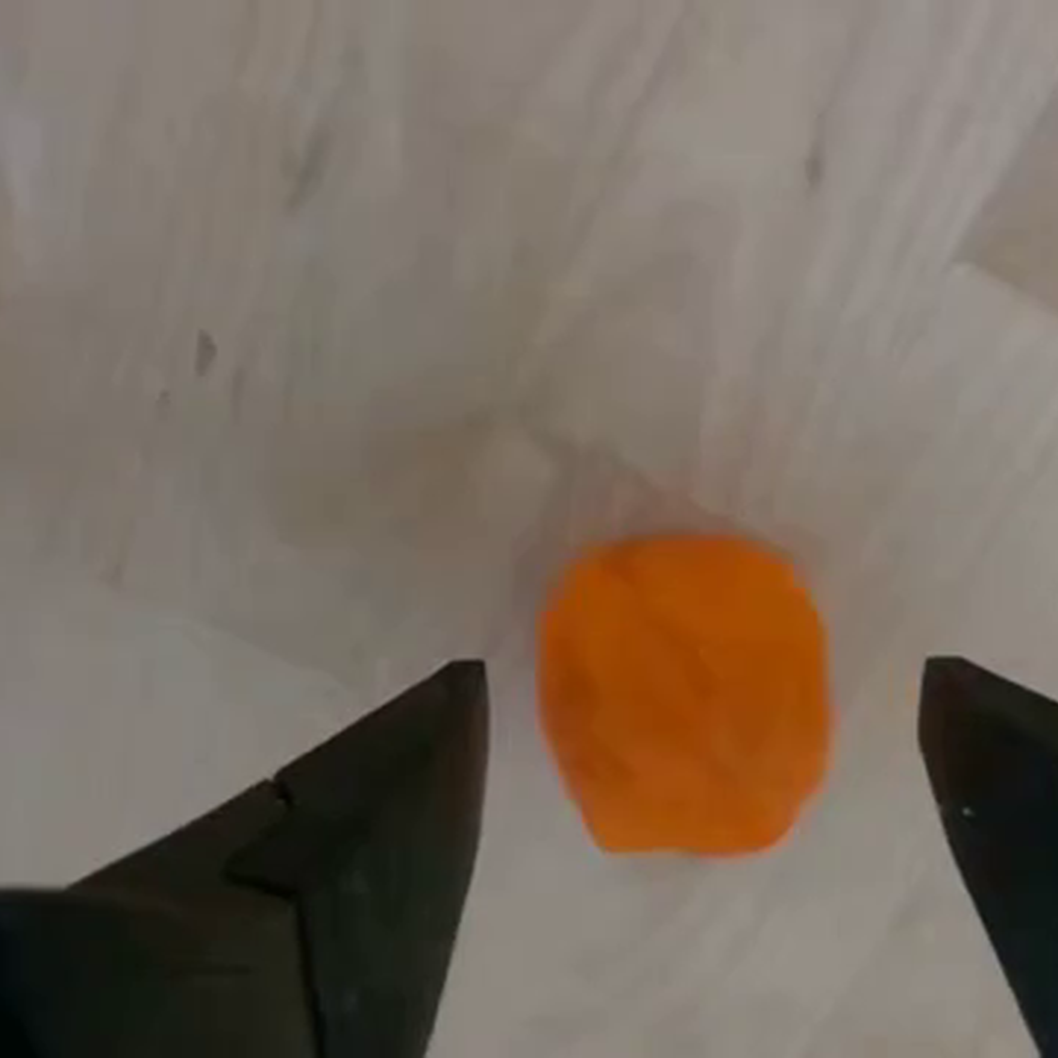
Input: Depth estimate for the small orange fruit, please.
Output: ~113 millimeters
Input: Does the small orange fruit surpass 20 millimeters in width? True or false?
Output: true
